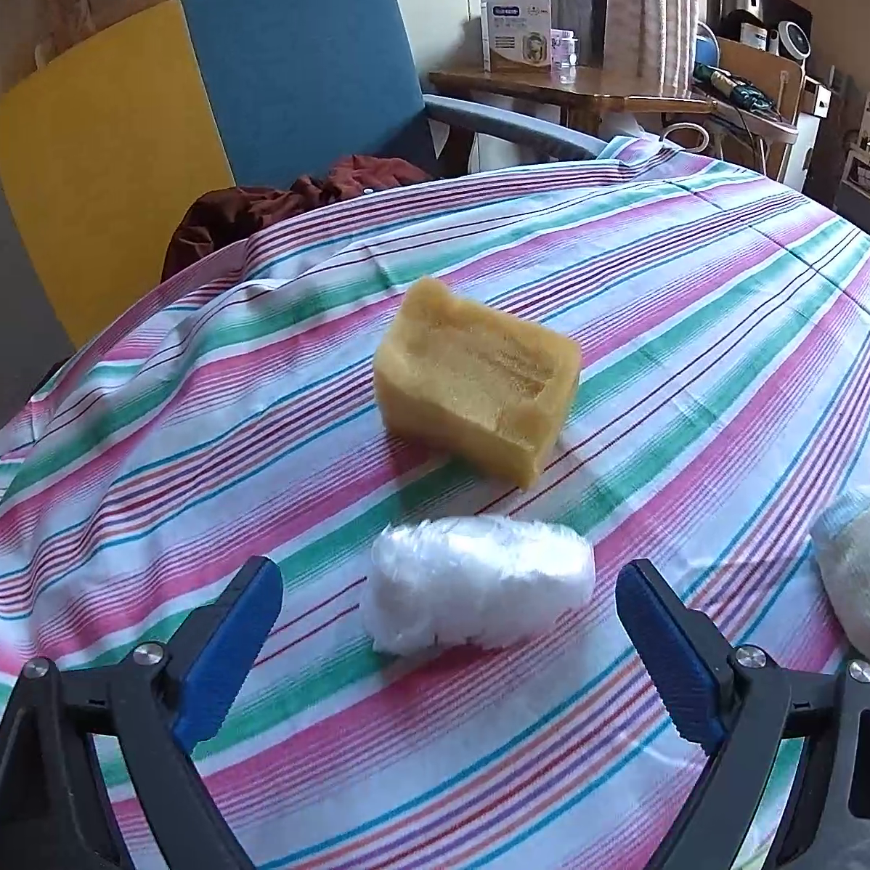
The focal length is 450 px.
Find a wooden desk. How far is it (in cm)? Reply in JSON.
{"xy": [568, 83], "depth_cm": 67.5}
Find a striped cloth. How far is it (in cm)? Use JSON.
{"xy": [742, 333], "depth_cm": 22.7}
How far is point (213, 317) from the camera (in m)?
0.219
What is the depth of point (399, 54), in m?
0.584
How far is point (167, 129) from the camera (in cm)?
47.1
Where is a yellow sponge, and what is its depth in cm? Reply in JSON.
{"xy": [477, 380], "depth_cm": 16.0}
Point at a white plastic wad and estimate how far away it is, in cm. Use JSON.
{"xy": [478, 584], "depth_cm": 12.0}
